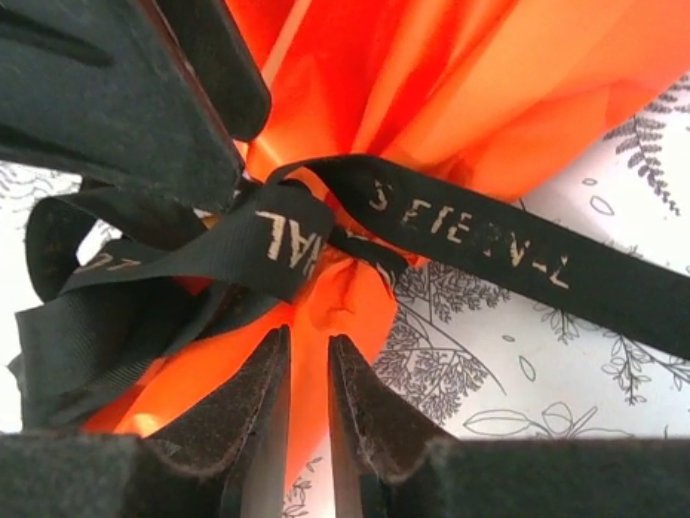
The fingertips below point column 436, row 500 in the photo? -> No.
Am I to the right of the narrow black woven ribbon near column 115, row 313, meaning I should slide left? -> Yes.
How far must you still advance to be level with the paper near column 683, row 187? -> I'd say 5.9cm.
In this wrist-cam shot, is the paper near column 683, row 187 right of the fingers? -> Yes.
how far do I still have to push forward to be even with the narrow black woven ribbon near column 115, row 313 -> Something like 0.7cm.
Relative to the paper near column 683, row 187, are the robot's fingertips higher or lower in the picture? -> The robot's fingertips are lower in the picture.
